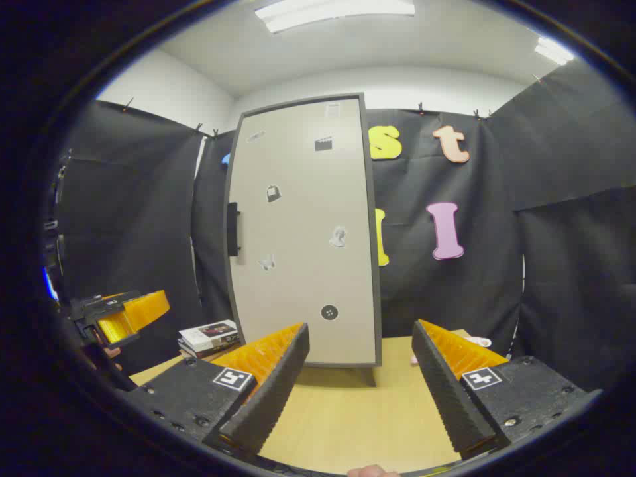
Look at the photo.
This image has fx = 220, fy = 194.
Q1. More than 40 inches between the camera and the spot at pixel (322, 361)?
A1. No.

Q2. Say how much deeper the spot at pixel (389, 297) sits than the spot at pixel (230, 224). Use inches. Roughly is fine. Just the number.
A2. 19

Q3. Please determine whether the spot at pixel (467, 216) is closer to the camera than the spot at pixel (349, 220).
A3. No.

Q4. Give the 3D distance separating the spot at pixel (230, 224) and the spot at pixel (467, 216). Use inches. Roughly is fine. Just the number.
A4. 41

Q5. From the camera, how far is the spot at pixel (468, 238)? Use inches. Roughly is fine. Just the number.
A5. 35

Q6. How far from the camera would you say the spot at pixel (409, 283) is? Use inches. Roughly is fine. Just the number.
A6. 38

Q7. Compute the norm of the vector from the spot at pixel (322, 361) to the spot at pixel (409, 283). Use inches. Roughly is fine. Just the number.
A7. 27

